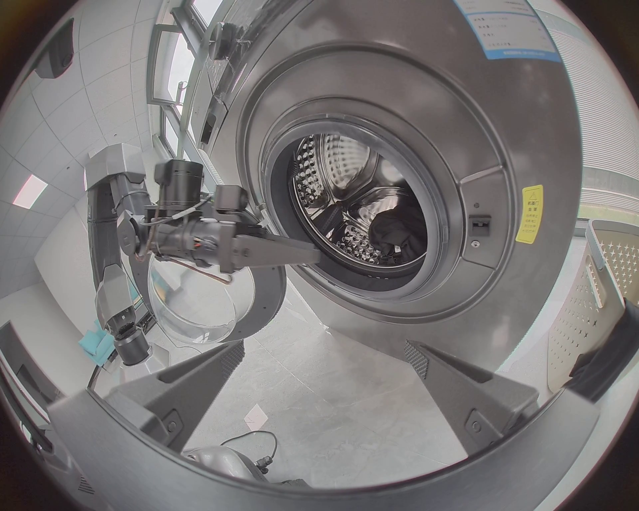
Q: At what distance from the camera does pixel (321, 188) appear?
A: Maybe 58.6 cm.
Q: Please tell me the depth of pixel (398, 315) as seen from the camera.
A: Around 31.5 cm.
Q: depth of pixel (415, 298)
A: 24.9 cm or so.
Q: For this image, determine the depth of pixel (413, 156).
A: 13.0 cm, roughly.
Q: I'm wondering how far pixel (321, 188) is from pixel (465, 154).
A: Approximately 52.1 cm.
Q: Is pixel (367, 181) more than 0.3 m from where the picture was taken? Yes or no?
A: yes
